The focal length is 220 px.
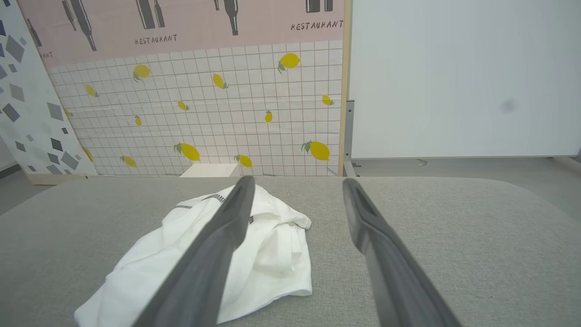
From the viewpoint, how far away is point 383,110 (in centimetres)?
104.2

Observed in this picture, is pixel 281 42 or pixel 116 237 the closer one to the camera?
pixel 116 237

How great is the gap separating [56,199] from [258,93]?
66.1 centimetres

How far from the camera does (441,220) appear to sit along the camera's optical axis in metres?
0.324

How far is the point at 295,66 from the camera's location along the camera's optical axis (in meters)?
0.816

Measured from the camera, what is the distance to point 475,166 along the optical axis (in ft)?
3.680

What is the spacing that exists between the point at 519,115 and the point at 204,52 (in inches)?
54.32

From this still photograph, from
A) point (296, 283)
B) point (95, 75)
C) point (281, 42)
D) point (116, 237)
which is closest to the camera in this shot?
point (296, 283)

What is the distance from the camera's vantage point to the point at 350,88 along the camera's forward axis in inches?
39.79

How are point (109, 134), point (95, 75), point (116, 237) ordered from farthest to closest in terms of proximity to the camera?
1. point (109, 134)
2. point (95, 75)
3. point (116, 237)

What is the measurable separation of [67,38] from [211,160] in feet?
2.423

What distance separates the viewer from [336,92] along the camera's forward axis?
0.841 m

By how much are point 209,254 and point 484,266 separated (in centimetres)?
32.6

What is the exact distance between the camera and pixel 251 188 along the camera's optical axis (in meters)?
0.101

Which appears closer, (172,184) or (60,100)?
(172,184)

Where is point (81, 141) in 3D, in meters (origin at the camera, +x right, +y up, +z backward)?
(-1.036, 0.102, -1.072)

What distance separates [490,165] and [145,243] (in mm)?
1464

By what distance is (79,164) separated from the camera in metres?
1.146

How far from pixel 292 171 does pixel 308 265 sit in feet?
2.499

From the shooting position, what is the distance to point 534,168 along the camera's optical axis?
1063 mm

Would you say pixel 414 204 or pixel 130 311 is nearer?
pixel 130 311

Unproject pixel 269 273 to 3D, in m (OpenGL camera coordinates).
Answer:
(-0.024, -0.124, -0.251)

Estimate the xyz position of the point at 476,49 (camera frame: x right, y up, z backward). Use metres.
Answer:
(0.757, 0.461, -0.888)
